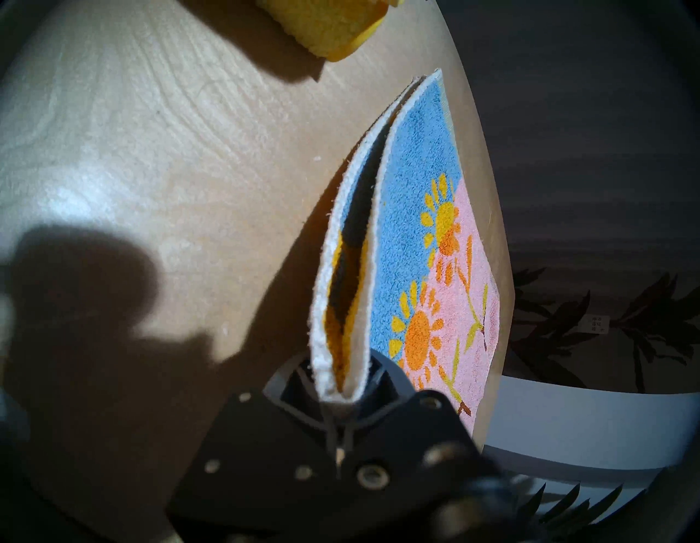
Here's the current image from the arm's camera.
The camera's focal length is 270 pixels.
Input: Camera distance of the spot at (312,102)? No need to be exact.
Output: 13 centimeters
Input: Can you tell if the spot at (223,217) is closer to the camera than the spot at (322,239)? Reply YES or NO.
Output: YES
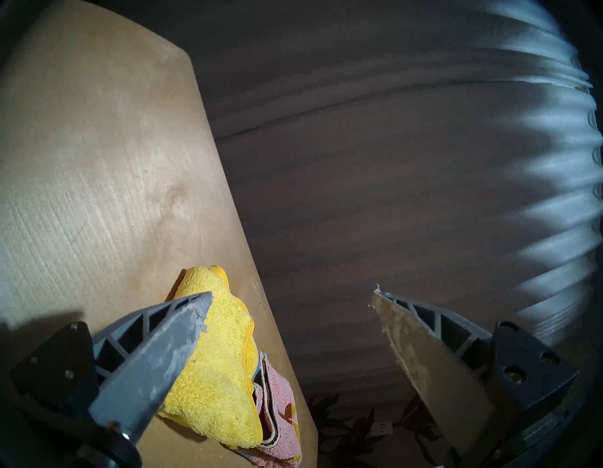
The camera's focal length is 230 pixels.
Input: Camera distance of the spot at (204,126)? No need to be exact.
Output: 42 centimeters
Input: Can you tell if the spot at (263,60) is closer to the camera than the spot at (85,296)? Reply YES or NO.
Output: NO
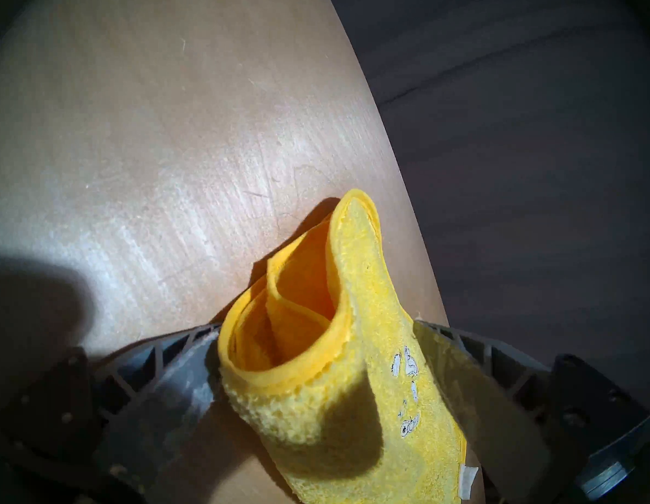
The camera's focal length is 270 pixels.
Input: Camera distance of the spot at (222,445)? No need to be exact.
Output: 10 centimeters
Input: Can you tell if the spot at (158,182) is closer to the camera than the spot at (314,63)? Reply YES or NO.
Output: YES
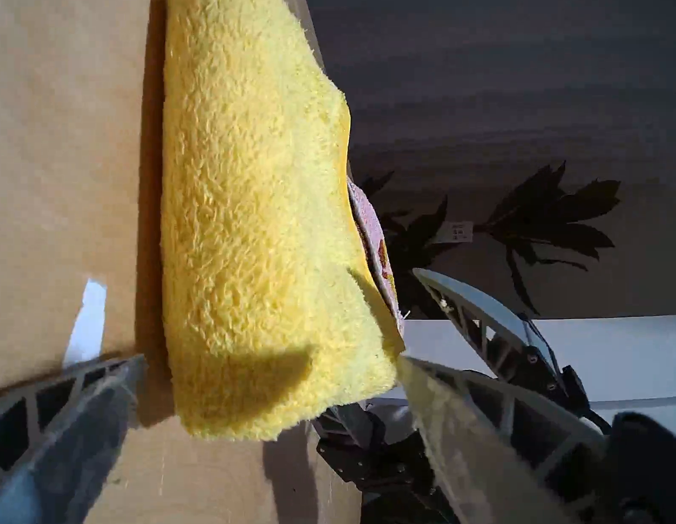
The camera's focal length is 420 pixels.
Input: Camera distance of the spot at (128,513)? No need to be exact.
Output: 12 centimeters
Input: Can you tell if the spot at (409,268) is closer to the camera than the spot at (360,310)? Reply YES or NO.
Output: NO
